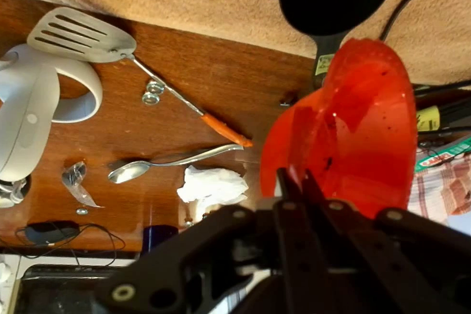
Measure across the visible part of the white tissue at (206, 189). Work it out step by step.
True size ~ 10.9 cm
Opposite edges: (181, 187), (243, 193)
Size in the image = sqrt((243 - 181)**2 + (193 - 187)**2) = 62 px
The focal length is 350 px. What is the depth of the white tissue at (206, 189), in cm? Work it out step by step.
Distance = focal length * true size / size in the image = 350 * 10.9 / 62 = 61.5 cm
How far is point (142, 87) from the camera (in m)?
0.40
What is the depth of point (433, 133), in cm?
46.6
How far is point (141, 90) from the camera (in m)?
0.40
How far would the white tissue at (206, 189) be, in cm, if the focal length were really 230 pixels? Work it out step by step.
Distance = focal length * true size / size in the image = 230 * 10.9 / 62 = 40.4 cm
